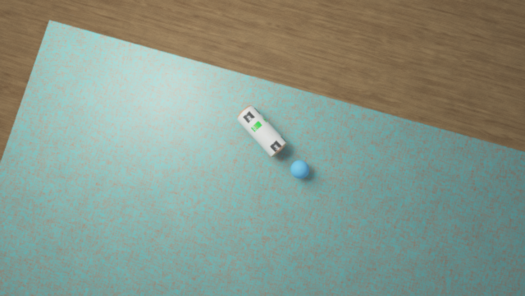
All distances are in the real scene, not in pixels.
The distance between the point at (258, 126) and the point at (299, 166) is 0.136 metres.
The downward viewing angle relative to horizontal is 85°.
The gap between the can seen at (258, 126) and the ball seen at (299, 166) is 0.043 metres.
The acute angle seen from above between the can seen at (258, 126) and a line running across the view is 47°.
